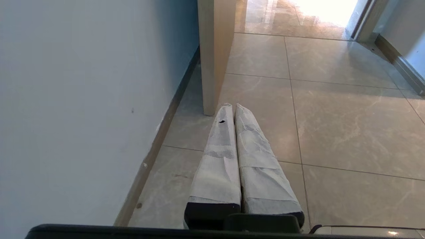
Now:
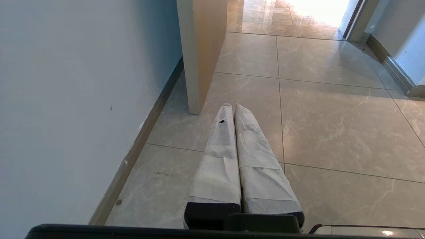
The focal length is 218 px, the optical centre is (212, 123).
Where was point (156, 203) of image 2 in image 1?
[177, 206]
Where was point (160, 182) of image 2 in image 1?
[179, 184]
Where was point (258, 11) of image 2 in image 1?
[264, 11]
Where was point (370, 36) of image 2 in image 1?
[378, 36]
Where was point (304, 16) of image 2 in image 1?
[311, 16]
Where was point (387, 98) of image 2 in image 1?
[400, 98]
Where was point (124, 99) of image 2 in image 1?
[144, 102]
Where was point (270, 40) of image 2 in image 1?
[279, 40]
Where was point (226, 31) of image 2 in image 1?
[234, 31]
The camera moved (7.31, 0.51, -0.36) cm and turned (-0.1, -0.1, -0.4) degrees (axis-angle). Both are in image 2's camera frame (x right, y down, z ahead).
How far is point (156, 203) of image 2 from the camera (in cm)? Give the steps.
Same point in image 1: (177, 206)
Lens distortion: small
With the camera's turn undone = (177, 206) rotated by (0.1, 0.1, 0.4) degrees = (177, 205)
Parallax in x = 177 - 156 = 21 px
Pixels from centre = 177 - 212 = -35 px
Depth = (focal length * move right - pixels from centre * move ahead) / parallax = (218 * 7.31 - (-35) * (-0.36)) / 21 = (1593.58 - 12.6) / 21 = 1580.98 / 21 = 75.3 cm
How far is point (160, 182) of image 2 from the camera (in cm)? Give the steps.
Same point in image 1: (179, 184)
Lens distortion: small
With the camera's turn undone = (179, 184) rotated by (0.1, 0.1, 0.4) degrees = (179, 183)
Parallax in x = 179 - 160 = 19 px
Pixels from centre = 179 - 212 = -33 px
Depth = (focal length * move right - pixels from centre * move ahead) / parallax = (218 * 7.31 - (-33) * (-0.36)) / 19 = (1593.58 - 11.88) / 19 = 1581.7 / 19 = 83.2 cm
